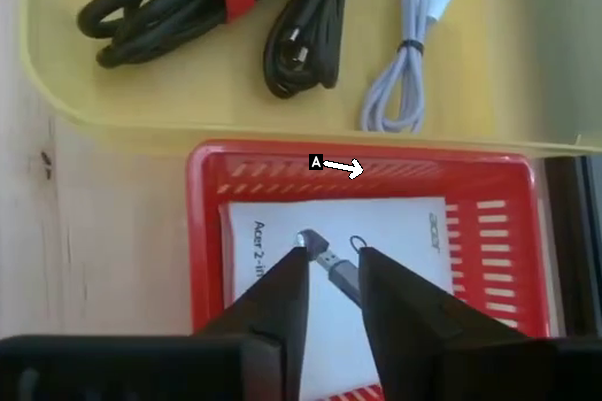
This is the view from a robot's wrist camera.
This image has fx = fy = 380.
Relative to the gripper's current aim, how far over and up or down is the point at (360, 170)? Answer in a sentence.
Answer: I'd say 1.3 cm right and 1.6 cm up.
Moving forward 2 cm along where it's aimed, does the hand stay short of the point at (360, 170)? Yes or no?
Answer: yes
